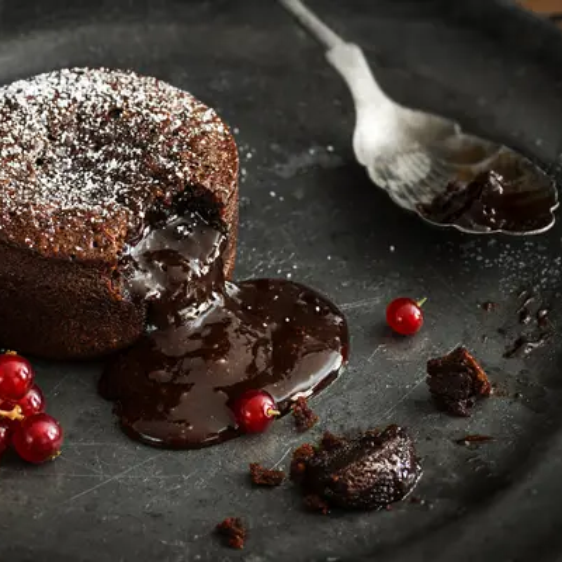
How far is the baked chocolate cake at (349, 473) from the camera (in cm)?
71.5
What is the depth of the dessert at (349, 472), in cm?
71.5
